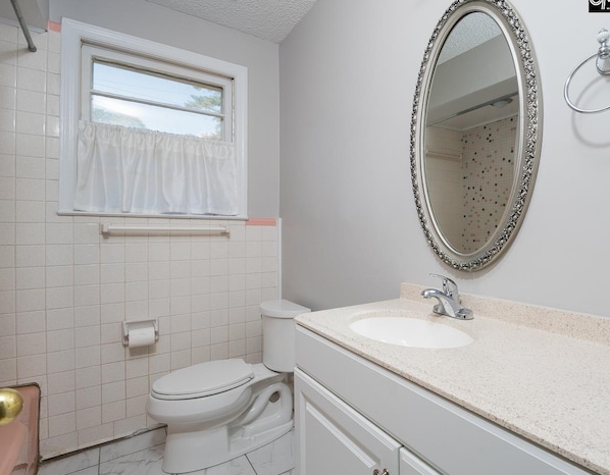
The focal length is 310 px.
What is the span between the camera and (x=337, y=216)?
1.65 meters

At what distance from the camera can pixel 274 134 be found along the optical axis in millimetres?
2254

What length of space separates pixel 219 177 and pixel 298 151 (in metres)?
0.54

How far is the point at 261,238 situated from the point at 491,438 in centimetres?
185

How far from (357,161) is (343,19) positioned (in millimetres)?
768

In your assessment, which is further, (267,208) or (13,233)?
(267,208)

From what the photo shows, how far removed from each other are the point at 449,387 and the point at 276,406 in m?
1.60

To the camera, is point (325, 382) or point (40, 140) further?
point (40, 140)

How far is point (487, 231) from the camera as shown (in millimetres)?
978

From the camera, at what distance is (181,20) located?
1945 millimetres

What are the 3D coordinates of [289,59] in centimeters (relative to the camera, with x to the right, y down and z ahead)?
(-11, -122, 214)

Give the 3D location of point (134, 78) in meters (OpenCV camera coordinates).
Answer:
(-1.03, -0.96, 1.90)

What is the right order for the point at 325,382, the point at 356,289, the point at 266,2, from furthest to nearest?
the point at 266,2 → the point at 356,289 → the point at 325,382

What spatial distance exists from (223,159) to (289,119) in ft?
1.71

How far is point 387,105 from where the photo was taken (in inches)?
52.7

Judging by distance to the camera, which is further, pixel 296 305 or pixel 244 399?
pixel 296 305

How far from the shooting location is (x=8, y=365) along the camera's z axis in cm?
154

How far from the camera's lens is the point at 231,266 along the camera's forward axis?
2.07 meters

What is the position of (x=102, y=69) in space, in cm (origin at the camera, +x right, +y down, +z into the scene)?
(-117, -97, 182)

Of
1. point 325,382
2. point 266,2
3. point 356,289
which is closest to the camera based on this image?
point 325,382

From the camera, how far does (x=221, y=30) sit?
206 cm

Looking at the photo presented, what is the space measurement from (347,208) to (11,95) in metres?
1.74

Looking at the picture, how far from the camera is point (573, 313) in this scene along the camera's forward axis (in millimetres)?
779
